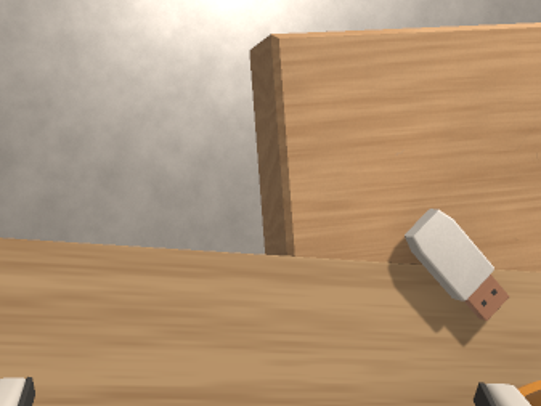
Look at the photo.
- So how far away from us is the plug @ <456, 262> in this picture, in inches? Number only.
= 8.5
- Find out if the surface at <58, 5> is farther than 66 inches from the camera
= No.
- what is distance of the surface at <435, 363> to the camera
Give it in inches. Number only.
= 8.8
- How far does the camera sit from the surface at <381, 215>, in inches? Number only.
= 8.6
